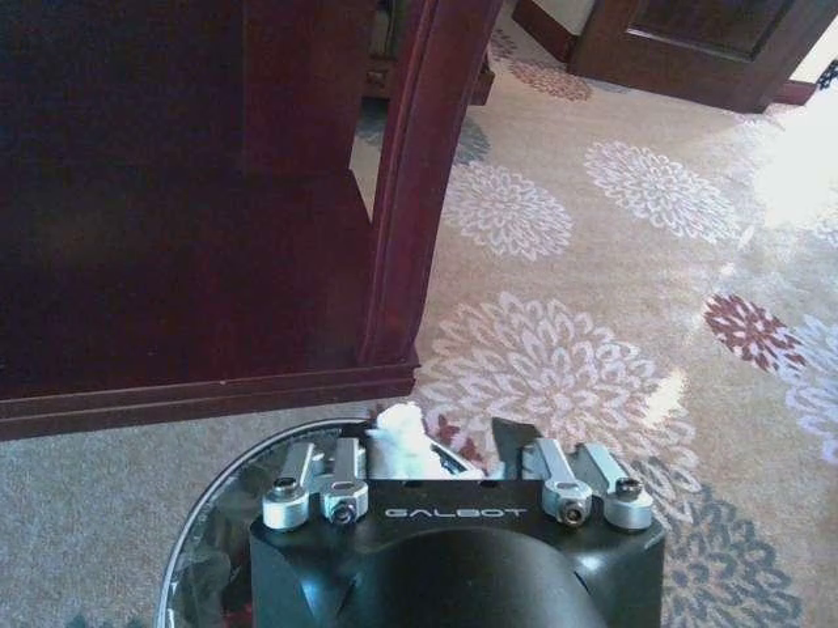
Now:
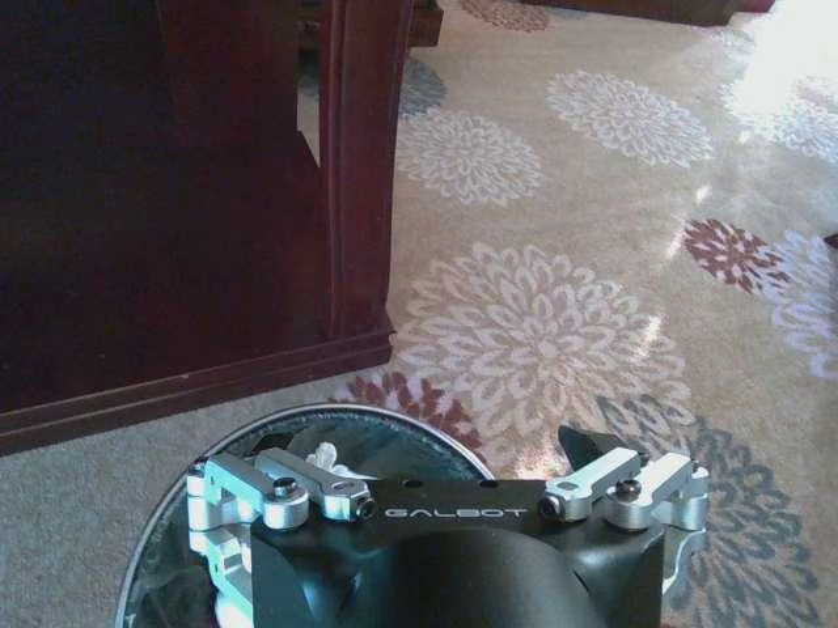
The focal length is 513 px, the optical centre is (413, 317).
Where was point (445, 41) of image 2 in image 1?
[493, 101]
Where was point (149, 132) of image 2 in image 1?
[216, 156]
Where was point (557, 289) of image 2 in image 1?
[576, 345]
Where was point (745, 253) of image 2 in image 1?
[764, 332]
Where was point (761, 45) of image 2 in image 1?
[794, 135]
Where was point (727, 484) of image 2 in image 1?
[728, 556]
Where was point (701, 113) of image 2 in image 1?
[730, 193]
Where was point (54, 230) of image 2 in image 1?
[120, 235]
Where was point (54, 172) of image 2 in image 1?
[127, 182]
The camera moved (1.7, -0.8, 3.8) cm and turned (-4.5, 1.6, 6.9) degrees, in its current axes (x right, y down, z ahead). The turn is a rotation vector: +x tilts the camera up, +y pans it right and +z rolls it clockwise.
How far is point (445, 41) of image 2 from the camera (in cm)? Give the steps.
In image 1: (493, 101)
Lens distortion: small
With the camera's turn undone = (493, 101) rotated by (4.5, -1.6, -6.9) degrees = (451, 45)
Disparity in x = 451 - 445 = 6 px, too small to triangulate
Depth ≈ 138.5 cm
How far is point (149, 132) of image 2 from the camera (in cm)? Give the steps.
In image 1: (216, 156)
Lens distortion: small
With the camera's turn undone = (216, 156) rotated by (4.5, -1.6, -6.9) degrees = (173, 135)
Disparity in x = 173 - 149 = 24 px
Pixels from centre = 173 - 413 = -240 px
Depth = (focal length × move right - pixels from centre × move ahead) / disparity = (513 × 1.7 - (-240) × 3.8) / 24 = (872.1 - (-912)) / 24 = 1784.1 / 24 = 74.3 cm
